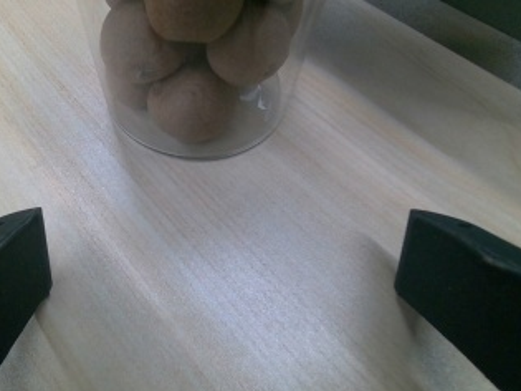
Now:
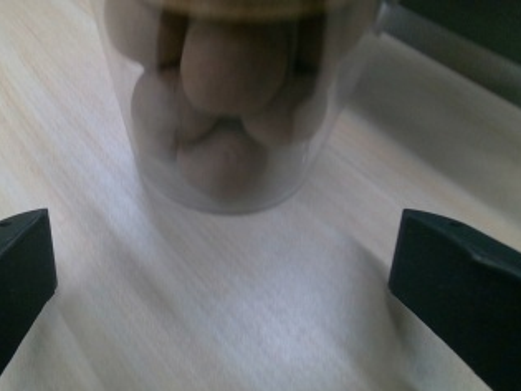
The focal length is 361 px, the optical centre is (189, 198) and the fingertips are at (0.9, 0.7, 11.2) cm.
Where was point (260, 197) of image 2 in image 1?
[229, 142]
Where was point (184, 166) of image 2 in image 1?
[153, 108]
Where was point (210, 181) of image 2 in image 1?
[180, 123]
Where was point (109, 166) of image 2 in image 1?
[83, 115]
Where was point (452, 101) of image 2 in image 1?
[418, 61]
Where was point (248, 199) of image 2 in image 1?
[218, 144]
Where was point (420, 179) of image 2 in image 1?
[385, 131]
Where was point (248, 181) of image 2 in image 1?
[216, 124]
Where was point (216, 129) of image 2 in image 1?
[183, 67]
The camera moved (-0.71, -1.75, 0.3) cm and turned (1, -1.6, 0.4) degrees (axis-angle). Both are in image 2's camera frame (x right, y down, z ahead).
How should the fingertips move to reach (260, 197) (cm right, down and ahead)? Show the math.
Same point in image 1: (229, 142)
Lens distortion: small
With the camera's turn undone = (229, 142) rotated by (-1, 1.6, -0.4) degrees = (239, 148)
Disparity in y = 148 − 197 = -49 px
Pixels from centre = 148 − 198 = -50 px
Depth = (focal length × move down − pixels from centre × move ahead) / disparity = (361 × (-1.75) − (-50) × 0.3) / (-49) = (-631.75 − (-15)) / (-49) = -616.75 / (-49) = 12.6 cm
Right of the camera = (x − centre x) × depth / focal length = (260 − 189) × 12.6 / 361 = 2.5 cm
Down from the camera = (y − centre y) × depth / focal length = (197 − 198) × 12.6 / 361 = 0.0 cm
From the fingertips = (right, down, depth) − fingertips = (2.5, 0.0, 12.6) − (0.9, 0.7, 11.2) = (1.6, -0.7, 1.4) cm
Between the fingers? no
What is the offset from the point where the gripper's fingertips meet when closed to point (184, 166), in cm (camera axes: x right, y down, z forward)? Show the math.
Same point in image 1: (153, 108)
Lens distortion: small
With the camera's turn undone = (153, 108) rotated by (-1, 1.6, -0.4) degrees = (163, 115)
Disparity in y = 115 − 166 = -51 px
Pixels from centre = 115 − 198 = -83 px
Depth = (focal length × move down − pixels from centre × move ahead) / disparity = (361 × (-1.75) − (-83) × 0.3) / (-51) = (-631.75 − (-24.9)) / (-51) = -606.85 / (-51) = 11.9 cm
Right of the camera = (x − centre x) × depth / focal length = (184 − 189) × 11.9 / 361 = -0.2 cm
Down from the camera = (y − centre y) × depth / focal length = (166 − 198) × 11.9 / 361 = -1.1 cm
From the fingertips = (right, down, depth) − fingertips = (-0.2, -1.1, 11.9) − (0.9, 0.7, 11.2) = (-1.1, -1.8, 0.7) cm
Between the fingers? maybe
